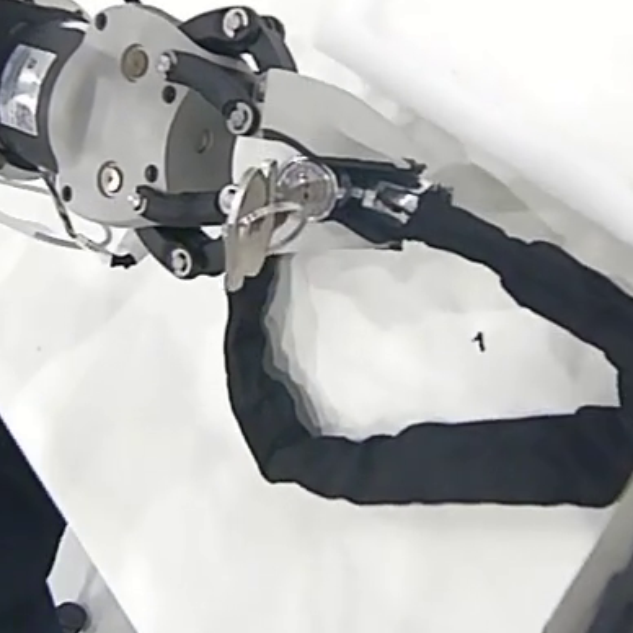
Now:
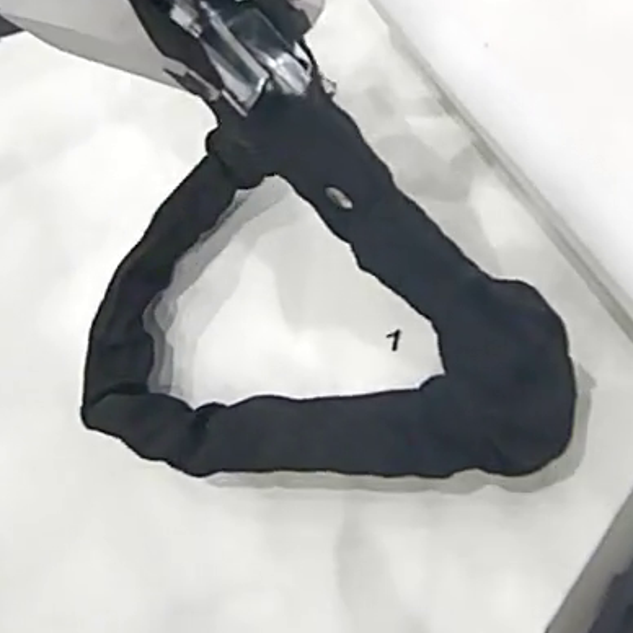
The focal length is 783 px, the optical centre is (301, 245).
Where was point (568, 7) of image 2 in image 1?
[509, 14]
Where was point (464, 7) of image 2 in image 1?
[424, 45]
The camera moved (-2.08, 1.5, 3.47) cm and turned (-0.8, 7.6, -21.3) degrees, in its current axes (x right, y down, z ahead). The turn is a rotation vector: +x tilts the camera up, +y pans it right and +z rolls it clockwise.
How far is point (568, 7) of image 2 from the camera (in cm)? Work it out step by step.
Match in image 1: (509, 14)
Lens distortion: small
Without the rotation = (509, 14) rotated by (0.8, -7.6, 21.3) degrees = (473, 80)
Disparity in x = 473 - 568 = -95 px
Pixels from centre = 473 - 301 = 172 px
Depth = (focal length * move right - pixels from centre * move ahead) / disparity = (783 * (-2.08) - 172 * 3.47) / (-95) = (-1628.64 - 596.84) / (-95) = -2225.48 / (-95) = 23.4 cm
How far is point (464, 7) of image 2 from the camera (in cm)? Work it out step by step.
Match in image 1: (424, 45)
Lens distortion: small
Without the rotation = (424, 45) rotated by (0.8, -7.6, 21.3) degrees = (387, 76)
Disparity in x = 387 - 464 = -77 px
Pixels from centre = 387 - 301 = 86 px
Depth = (focal length * move right - pixels from centre * move ahead) / disparity = (783 * (-2.08) - 86 * 3.47) / (-77) = (-1628.64 - 298.42) / (-77) = -1927.06 / (-77) = 25.0 cm
